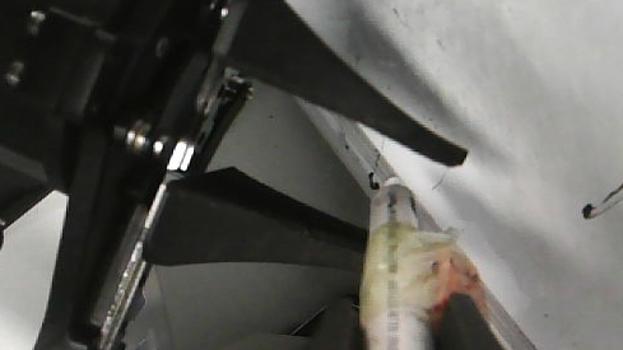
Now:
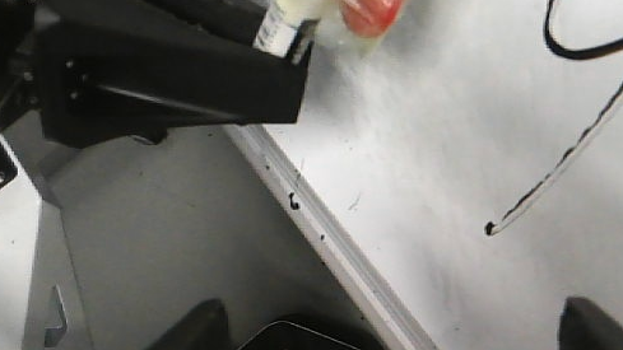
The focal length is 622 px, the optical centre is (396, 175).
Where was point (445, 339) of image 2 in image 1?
[531, 325]
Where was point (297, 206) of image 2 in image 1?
[377, 186]
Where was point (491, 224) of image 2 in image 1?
[589, 207]
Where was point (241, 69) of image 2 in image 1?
moved
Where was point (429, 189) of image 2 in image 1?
[521, 168]
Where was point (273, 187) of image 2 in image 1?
[352, 168]
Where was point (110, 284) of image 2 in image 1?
hidden
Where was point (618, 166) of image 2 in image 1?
out of view
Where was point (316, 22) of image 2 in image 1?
moved
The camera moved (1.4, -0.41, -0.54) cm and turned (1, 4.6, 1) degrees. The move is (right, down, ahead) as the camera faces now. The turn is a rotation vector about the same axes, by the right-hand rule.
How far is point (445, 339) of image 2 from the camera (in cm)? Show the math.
Same point in image 1: (531, 325)
Lens distortion: small
Corrected for the turn = (531, 325) rotated by (-1, -4.6, -1) degrees = (483, 332)
Shift in x = 483 - 445 = 38 px
Pixels from centre = 483 - 396 = 87 px
Depth = (focal length · move right - pixels from centre · move ahead) / shift = (622 · 1.4 - 87 · (-0.54)) / 38 = (870.8 - (-46.98)) / 38 = 917.78 / 38 = 24.2 cm
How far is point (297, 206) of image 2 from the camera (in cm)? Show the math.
Same point in image 1: (377, 186)
Lens distortion: small
Corrected for the turn = (377, 186) rotated by (-1, -4.6, -1) degrees = (327, 198)
Shift in x = 327 - 297 = 30 px
Pixels from centre = 327 - 396 = -69 px
Depth = (focal length · move right - pixels from centre · move ahead) / shift = (622 · 1.4 - (-69) · (-0.54)) / 30 = (870.8 - 37.26) / 30 = 833.54 / 30 = 27.8 cm
